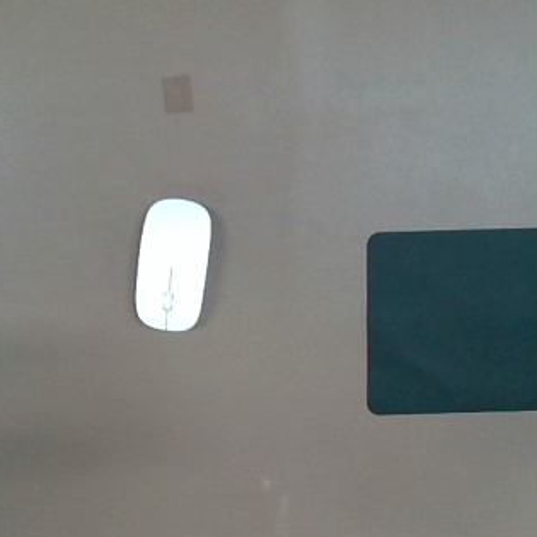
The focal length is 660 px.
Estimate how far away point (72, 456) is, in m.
0.604
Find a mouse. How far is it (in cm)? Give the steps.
Location: (174, 249)
Edge pixels: (164, 329), (181, 200)
Size in the image = sqrt((181 - 164)^2 + (329 - 200)^2) = 130 px
True size ≈ 11.1 cm
Distance = focal length * true size / size in the image = 660 * 11.1 / 130 = 56.4 cm
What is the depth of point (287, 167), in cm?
55.8
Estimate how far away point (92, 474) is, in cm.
60.7
